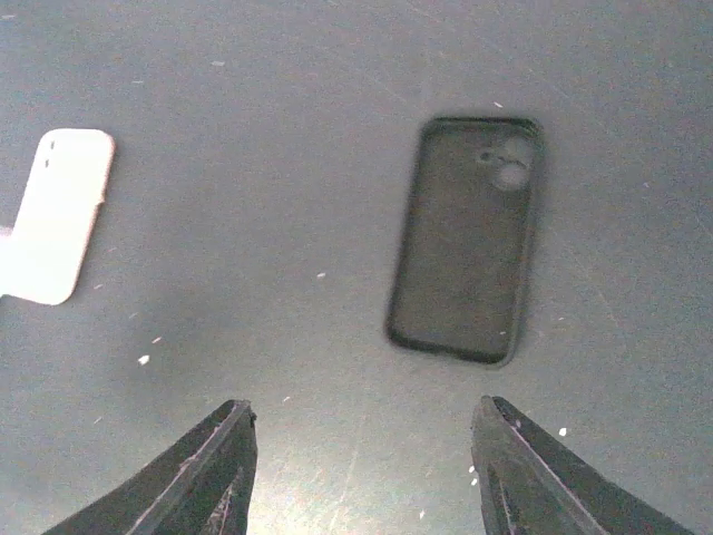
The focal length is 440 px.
Could you estimate how far pixel (51, 349) is from the camera, in millimeters? Use a full sentence.
In camera coordinates, pixel (51, 349) has a depth of 359 mm.
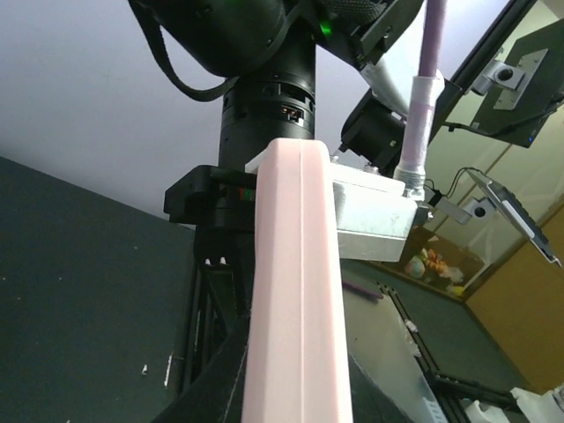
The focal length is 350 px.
Could you estimate how far pixel (513, 376) is from the camera, in millimeters? Use a full sentence.
In camera coordinates, pixel (513, 376) has a depth of 2745 mm.
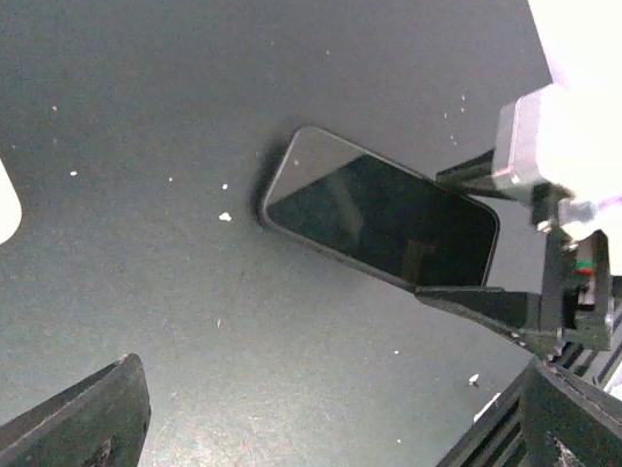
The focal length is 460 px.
Could you estimate how far pixel (0, 276) is from the camera, in millimeters? Use a full sentence.
In camera coordinates, pixel (0, 276) has a depth of 197 mm.
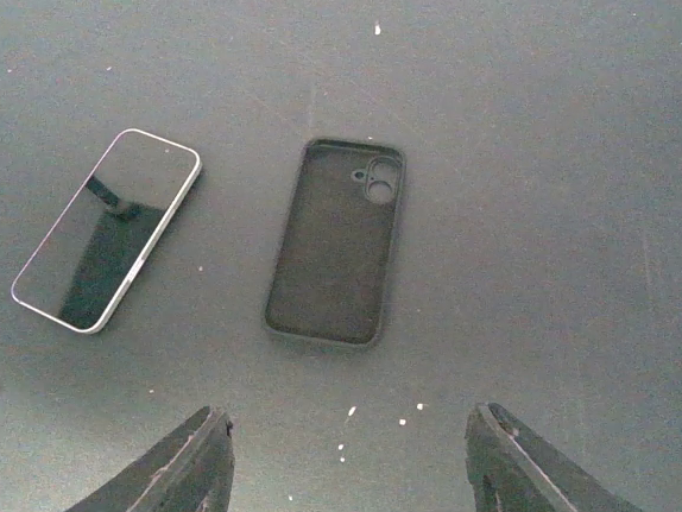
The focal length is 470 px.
Could you estimate how far pixel (675, 398) is from the camera, in millimeters? Use a full sentence.
In camera coordinates, pixel (675, 398) has a depth of 272 mm.
